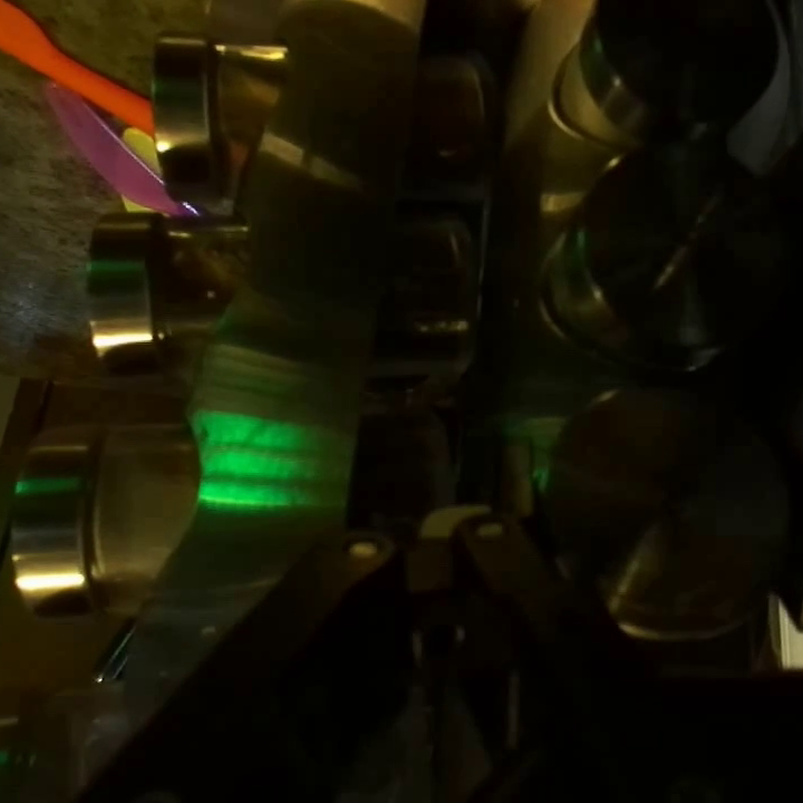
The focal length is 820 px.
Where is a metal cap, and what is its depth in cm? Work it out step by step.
Position in the image: (50, 516)
Endpoints: (11, 517), (90, 522)
Size in pixels = √((90 - 11)² + (522 - 517)²) = 79 px
Physical size ≈ 1.7 cm
Depth = focal length · physical size / size in pixels = 820 · 1.7 / 79 = 17.6 cm
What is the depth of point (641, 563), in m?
0.139
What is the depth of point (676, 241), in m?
0.165
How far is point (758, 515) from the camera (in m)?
0.143
